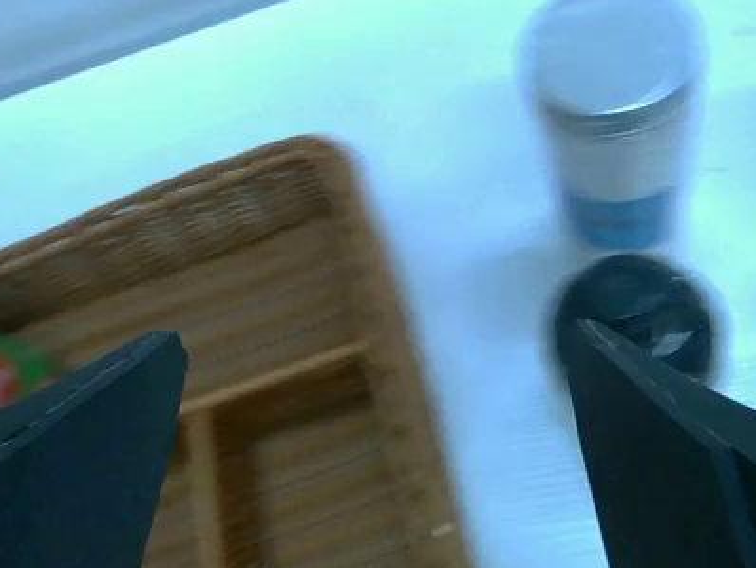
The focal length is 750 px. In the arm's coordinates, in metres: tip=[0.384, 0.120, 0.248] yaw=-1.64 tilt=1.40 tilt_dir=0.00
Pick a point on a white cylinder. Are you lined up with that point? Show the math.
White cylinder: pixel (614, 114)
Where the gripper would land if lowered vertically: (557, 519)
Offset right in the picture ≈ 0.054 m
Offset up in the picture ≈ 0.101 m
Picture right, in the arm's axes = (cos(yaw), sin(yaw)) = (cos(-1.64), sin(-1.64)) = (-0.069, -0.998)
Picture up, in the arm's axes = (-sin(yaw), cos(yaw)) = (0.998, -0.069)
Move = offset right × picture right + offset up × picture up = 0.054 × (-0.069, -0.998) + 0.101 × (0.998, -0.069) = (0.097, -0.061) m
Target = tip + move = (0.384, 0.120) + (0.097, -0.061) = (0.481, 0.059) m
Length of the move = √(0.097² + (-0.061)²) = 0.115 m
Lined up (within 0.02 m)? 0.115 ≥ 0.02, so no
